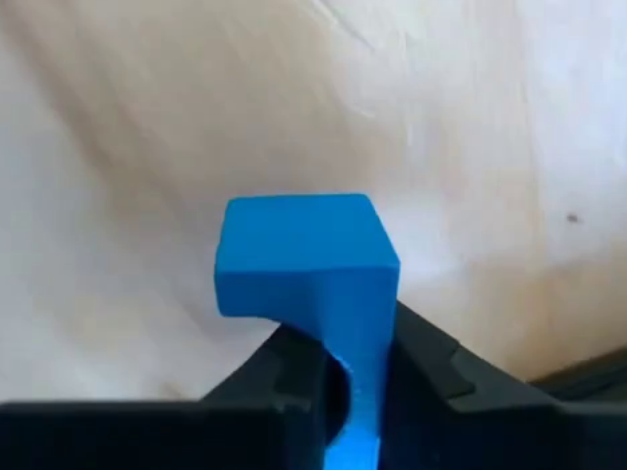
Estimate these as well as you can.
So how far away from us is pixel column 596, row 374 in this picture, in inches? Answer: Roughly 5.9 in.
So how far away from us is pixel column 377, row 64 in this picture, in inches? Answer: Roughly 4.1 in.
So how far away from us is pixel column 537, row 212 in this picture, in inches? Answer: Roughly 5.0 in.
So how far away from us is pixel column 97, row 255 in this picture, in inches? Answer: Roughly 4.5 in.
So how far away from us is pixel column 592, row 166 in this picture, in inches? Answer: Roughly 4.8 in.
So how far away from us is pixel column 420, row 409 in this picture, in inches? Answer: Roughly 2.8 in.
